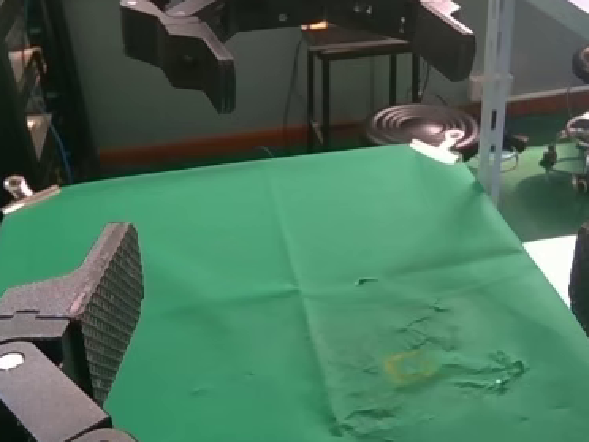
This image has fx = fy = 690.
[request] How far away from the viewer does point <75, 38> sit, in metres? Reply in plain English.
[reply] I'd say 2.46 m.
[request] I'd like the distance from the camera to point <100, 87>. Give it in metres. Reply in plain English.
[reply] 2.57 m from the camera.
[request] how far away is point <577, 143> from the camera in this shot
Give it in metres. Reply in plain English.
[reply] 2.57 m.
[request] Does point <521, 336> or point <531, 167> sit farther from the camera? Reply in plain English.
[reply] Point <531, 167>, it's more distant.
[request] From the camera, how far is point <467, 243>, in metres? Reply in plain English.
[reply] Somewhere near 0.78 m.
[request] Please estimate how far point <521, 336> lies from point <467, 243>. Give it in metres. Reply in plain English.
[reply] Just about 0.15 m.
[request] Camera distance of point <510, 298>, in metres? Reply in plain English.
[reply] Its depth is about 0.70 m.
